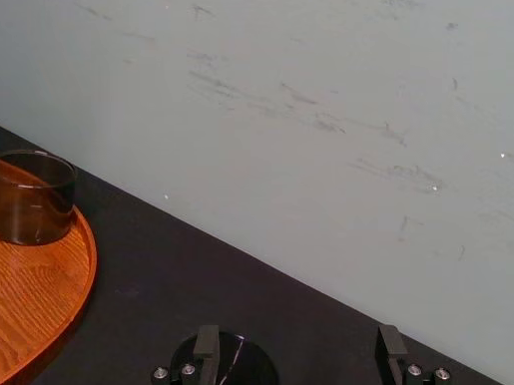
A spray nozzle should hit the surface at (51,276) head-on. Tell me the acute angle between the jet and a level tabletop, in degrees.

88 degrees.

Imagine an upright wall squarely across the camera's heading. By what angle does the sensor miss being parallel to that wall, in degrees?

23 degrees.

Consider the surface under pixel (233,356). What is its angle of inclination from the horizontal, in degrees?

80 degrees.

